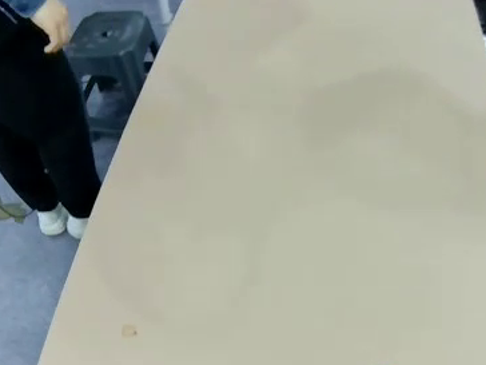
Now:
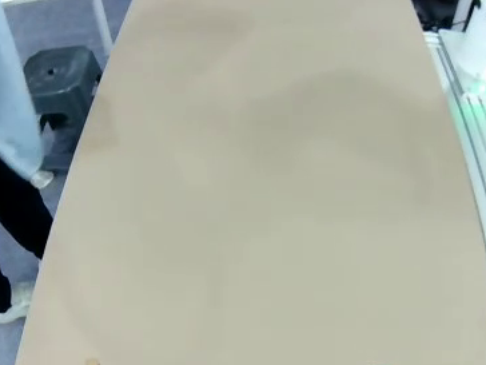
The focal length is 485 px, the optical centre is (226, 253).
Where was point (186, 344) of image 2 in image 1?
[224, 321]
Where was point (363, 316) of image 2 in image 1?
[400, 313]
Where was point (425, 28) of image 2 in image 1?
[483, 33]
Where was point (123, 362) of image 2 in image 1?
[160, 333]
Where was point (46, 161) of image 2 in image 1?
[91, 122]
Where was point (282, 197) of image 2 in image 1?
[332, 186]
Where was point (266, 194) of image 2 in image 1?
[316, 182]
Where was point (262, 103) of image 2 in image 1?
[320, 90]
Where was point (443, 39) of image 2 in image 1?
out of view
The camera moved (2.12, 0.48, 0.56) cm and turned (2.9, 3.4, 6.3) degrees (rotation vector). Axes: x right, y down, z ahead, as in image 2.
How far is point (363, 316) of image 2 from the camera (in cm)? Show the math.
Match in image 1: (400, 313)
Lens distortion: too large to triangulate
Depth ≈ 56.1 cm
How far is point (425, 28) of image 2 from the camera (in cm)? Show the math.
Match in image 1: (483, 33)
Lens distortion: too large to triangulate
Depth ≈ 224.9 cm
